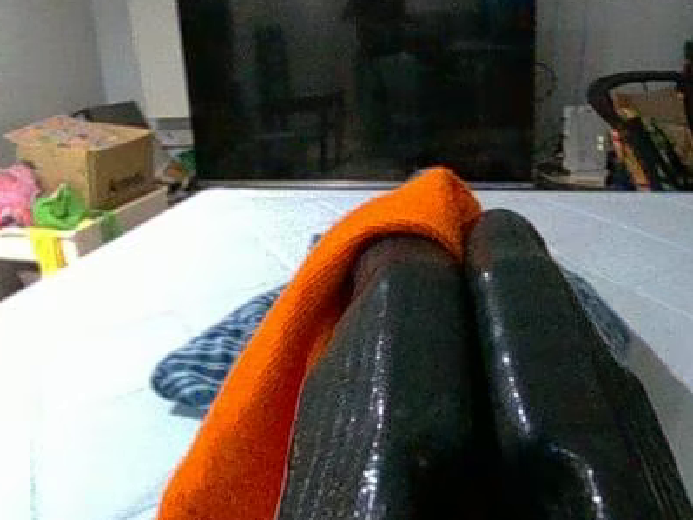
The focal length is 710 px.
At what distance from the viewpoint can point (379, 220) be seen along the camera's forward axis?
0.294 feet

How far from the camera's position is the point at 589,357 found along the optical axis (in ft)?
0.216

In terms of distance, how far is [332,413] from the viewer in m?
0.064

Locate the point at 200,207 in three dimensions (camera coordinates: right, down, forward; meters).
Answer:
(-0.180, -0.066, 0.884)

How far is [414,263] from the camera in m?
0.080

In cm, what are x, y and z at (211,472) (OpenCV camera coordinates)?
(-1.6, 2.6, 8.9)

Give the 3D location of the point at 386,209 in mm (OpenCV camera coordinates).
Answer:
(5, -7, 93)

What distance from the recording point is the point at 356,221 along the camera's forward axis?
92mm

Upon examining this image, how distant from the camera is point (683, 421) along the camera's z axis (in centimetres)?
39.7

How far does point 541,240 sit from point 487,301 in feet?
0.061

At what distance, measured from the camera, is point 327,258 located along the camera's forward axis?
0.090m

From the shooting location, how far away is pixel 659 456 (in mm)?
62

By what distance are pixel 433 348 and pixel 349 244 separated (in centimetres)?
2.6

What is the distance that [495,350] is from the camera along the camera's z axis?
0.067 m
